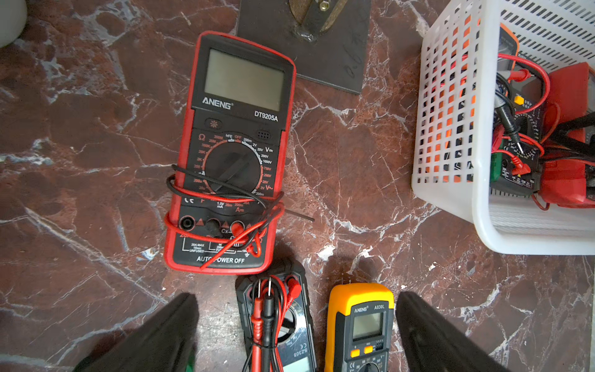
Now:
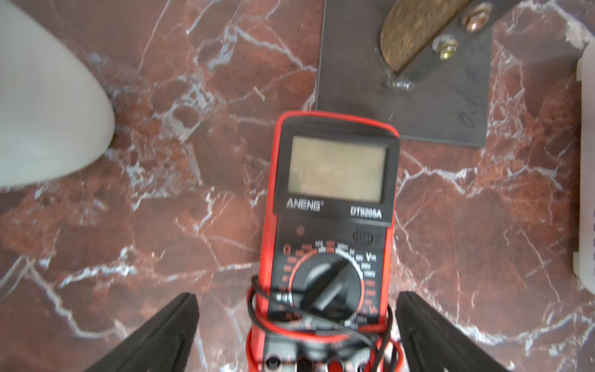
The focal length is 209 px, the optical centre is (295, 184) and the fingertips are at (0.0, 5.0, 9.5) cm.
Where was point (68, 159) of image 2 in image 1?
out of view
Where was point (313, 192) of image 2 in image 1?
[225, 95]
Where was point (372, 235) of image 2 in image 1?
[270, 134]
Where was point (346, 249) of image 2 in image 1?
[250, 142]
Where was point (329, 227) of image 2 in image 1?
[237, 124]
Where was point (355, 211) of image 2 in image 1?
[258, 115]
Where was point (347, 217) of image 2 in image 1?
[252, 118]
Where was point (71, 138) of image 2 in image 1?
out of view
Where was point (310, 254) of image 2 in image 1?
[221, 143]
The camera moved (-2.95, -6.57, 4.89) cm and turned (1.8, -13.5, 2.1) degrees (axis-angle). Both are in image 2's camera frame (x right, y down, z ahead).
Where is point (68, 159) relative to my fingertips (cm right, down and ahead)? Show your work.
Match in image 1: out of view, so can't triangulate
Depth by eye ~ 12.9 cm
Right of the camera = (x - centre x) * depth / focal length = (68 - 295) * 12.9 / 209 = -14.0 cm
Down from the camera = (y - centre y) * depth / focal length = (159 - 184) * 12.9 / 209 = -1.5 cm
From the fingertips = (right, down, depth) - fingertips = (-14.0, -1.5, 12.9) - (0.0, 5.0, 9.5) = (-14.0, -6.5, 3.4) cm
Between the fingers? no
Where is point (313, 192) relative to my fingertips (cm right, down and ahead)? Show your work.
Match in image 1: (225, 95)
Lens distortion: small, but non-square pixels can throw off triangulation
Depth by eye ~ 13.3 cm
Right of the camera = (x - centre x) * depth / focal length = (313 - 295) * 13.3 / 209 = 1.1 cm
Down from the camera = (y - centre y) * depth / focal length = (192 - 184) * 13.3 / 209 = 0.5 cm
From the fingertips = (right, down, depth) - fingertips = (1.1, 0.5, 13.3) - (0.0, 5.0, 9.5) = (1.1, -4.5, 3.8) cm
Between the fingers? no
